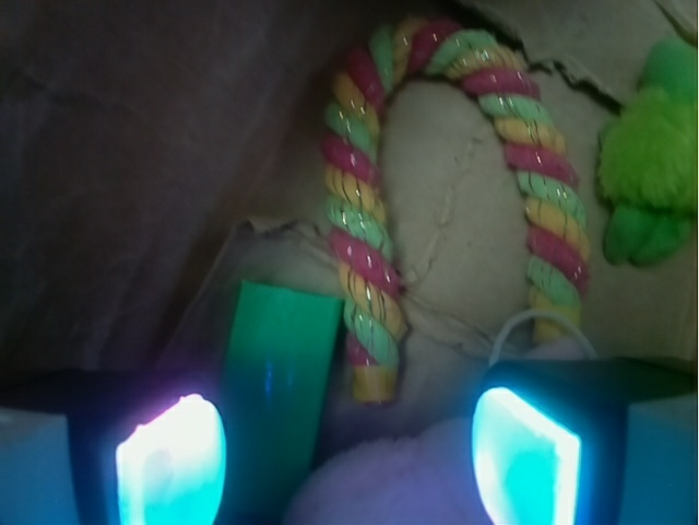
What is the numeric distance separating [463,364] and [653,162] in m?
0.10

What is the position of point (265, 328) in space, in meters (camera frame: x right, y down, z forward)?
(-0.023, 0.021, 0.123)

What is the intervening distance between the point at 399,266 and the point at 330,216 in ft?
0.12

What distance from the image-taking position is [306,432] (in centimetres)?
11.8

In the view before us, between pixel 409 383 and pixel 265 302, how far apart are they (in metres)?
0.06

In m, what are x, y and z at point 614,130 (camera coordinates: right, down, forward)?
(0.115, -0.055, 0.137)

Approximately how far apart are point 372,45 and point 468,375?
140 millimetres

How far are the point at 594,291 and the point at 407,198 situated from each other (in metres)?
0.09

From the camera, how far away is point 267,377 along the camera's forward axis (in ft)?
0.40

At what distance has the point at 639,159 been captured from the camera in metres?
0.13

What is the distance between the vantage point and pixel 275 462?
4.55 inches

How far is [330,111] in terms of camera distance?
145 millimetres

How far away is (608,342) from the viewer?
0.14m

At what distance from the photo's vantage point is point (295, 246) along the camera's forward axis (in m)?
0.15

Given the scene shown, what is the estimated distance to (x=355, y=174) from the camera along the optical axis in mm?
135

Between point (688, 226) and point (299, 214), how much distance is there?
15.5cm

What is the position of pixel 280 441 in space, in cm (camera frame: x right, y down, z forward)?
(-1.7, 5.7, 11.7)

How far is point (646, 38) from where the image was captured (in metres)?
0.14
